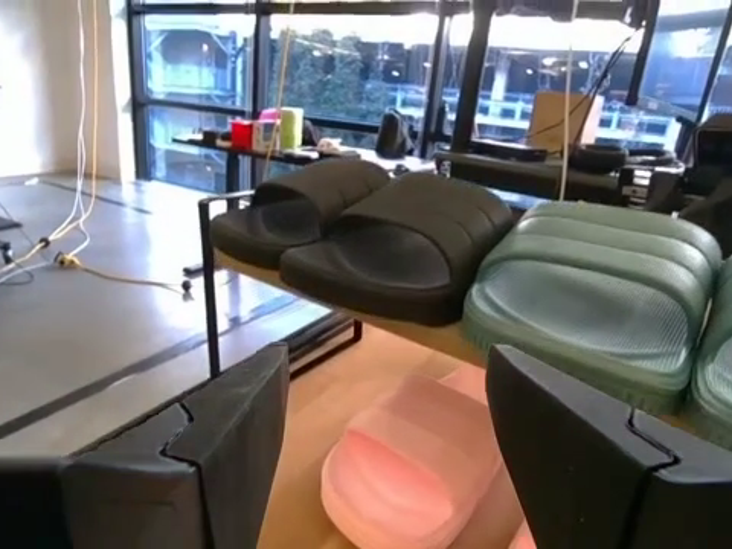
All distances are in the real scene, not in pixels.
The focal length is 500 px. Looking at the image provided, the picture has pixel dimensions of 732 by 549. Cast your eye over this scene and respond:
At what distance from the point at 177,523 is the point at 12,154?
498.3cm

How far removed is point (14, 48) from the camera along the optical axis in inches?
148.94

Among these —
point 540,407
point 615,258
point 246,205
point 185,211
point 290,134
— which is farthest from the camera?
point 185,211

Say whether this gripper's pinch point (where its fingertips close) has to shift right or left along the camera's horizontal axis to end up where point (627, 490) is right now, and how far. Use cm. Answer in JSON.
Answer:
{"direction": "right", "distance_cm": 2.7}

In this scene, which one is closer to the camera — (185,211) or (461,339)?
(461,339)

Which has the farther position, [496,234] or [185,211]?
[185,211]

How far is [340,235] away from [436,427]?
0.143 m

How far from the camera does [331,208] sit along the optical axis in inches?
12.59

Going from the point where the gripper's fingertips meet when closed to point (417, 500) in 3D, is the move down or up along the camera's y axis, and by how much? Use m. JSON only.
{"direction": "down", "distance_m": 0.121}

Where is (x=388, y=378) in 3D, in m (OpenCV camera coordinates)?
(0.021, 0.103, 0.488)

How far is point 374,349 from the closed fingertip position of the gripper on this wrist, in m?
0.435

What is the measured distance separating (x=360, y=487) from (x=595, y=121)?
4.028 feet

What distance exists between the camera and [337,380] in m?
0.475

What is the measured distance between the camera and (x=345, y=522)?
0.299 metres

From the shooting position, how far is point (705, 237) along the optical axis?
255 millimetres

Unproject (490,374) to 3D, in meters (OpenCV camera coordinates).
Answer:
(0.026, 0.021, 0.106)

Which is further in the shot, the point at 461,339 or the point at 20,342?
the point at 20,342

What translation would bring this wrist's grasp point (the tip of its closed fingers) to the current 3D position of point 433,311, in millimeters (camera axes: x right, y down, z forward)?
(29, -1, 149)

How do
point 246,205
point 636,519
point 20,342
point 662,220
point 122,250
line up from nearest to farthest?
point 636,519 < point 662,220 < point 246,205 < point 20,342 < point 122,250

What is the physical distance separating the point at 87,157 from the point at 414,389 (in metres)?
4.835

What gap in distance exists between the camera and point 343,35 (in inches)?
134.75

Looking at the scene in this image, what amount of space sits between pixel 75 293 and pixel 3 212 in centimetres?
146.5

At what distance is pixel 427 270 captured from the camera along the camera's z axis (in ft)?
0.904

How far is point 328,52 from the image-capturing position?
3.491m

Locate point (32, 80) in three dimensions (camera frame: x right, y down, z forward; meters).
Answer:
(-2.747, -1.603, 3.940)

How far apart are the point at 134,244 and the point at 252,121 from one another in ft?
4.859

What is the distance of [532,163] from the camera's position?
3.715 ft
